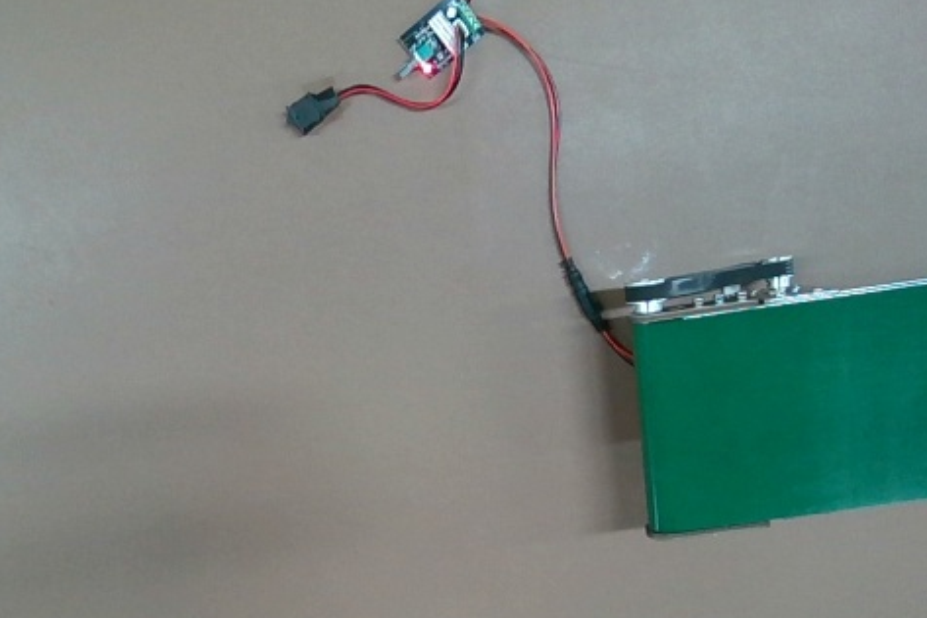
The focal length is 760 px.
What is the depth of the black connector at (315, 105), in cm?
53.1
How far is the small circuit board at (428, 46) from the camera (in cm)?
50.1
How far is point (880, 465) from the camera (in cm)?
50.9
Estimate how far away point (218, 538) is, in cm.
60.6
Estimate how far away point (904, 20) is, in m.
0.518
